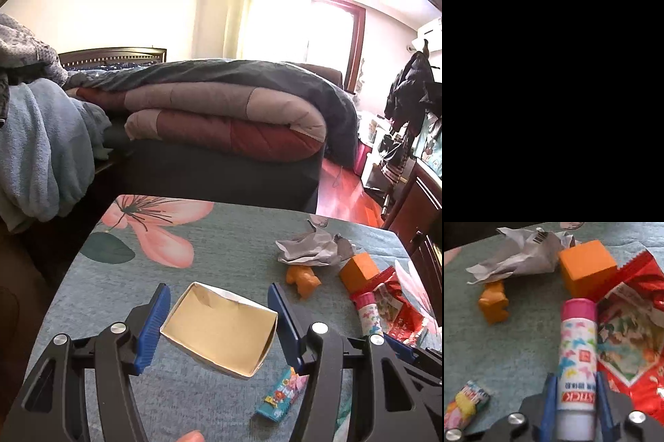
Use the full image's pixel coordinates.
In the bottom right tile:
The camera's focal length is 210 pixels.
the glue stick located at (577,368) breadth (inches) ... 0.8
distance between the cluttered floral table located at (645,232) and the glue stick located at (577,368) (inches) ... 7.4
